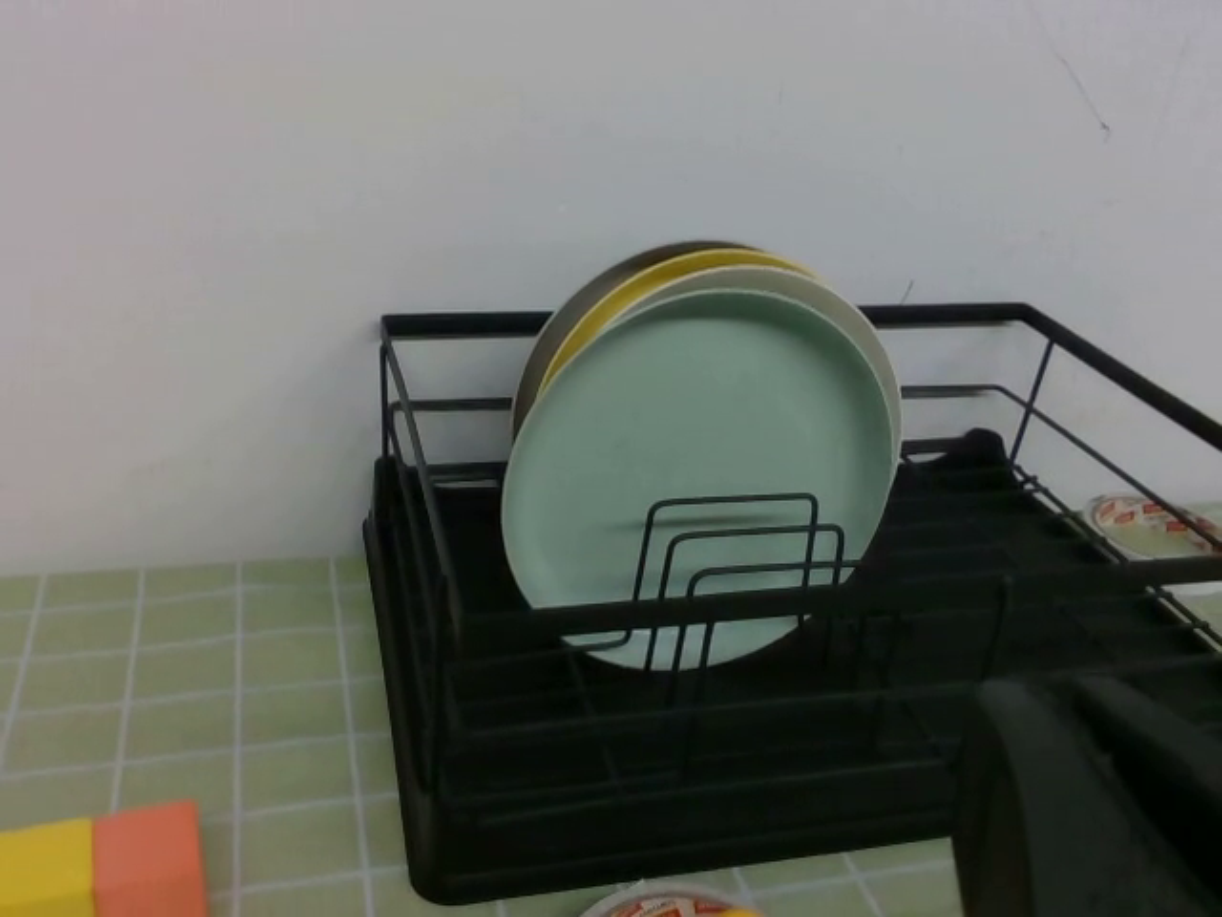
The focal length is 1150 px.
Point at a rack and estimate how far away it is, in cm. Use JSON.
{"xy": [558, 768], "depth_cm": 49.6}
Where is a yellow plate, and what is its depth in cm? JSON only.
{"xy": [652, 277], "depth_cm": 53.2}
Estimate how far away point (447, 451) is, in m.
0.692
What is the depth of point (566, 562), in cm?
57.6
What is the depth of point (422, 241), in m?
0.615
